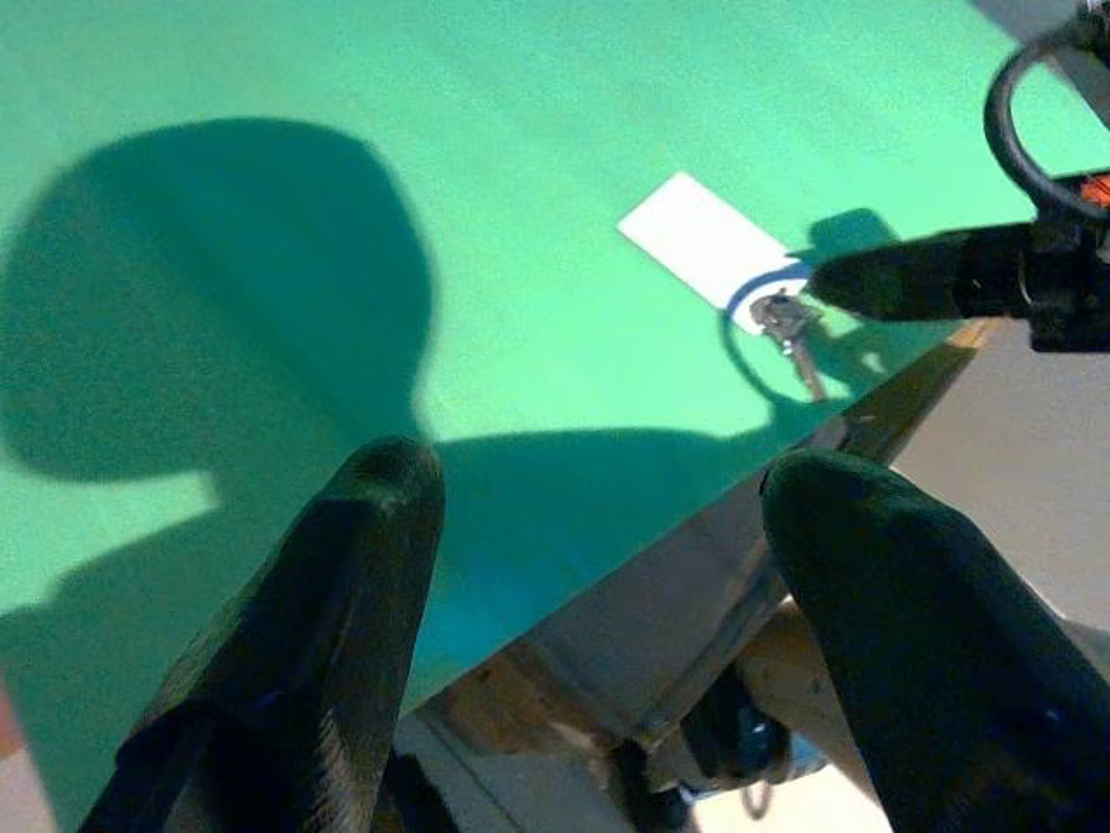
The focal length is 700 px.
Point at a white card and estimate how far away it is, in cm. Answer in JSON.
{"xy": [715, 250], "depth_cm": 31.6}
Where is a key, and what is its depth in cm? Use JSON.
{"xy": [781, 313], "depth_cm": 31.0}
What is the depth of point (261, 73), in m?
0.307
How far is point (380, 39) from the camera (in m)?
0.328
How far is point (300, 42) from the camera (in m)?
0.318
